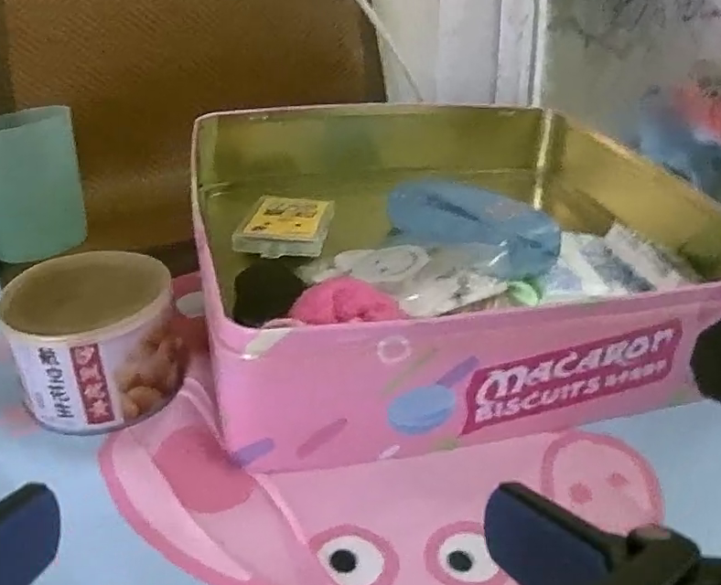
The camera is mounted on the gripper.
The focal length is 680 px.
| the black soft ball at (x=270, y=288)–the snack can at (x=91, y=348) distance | 12.4 cm |
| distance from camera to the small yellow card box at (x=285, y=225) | 42.2 cm |
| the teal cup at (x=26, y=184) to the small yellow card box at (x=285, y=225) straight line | 17.7 cm |
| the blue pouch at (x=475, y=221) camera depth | 39.0 cm |
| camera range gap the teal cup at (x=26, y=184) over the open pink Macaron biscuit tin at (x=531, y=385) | 13.8 cm |
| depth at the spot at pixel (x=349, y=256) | 39.4 cm |
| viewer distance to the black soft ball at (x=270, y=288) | 36.5 cm |
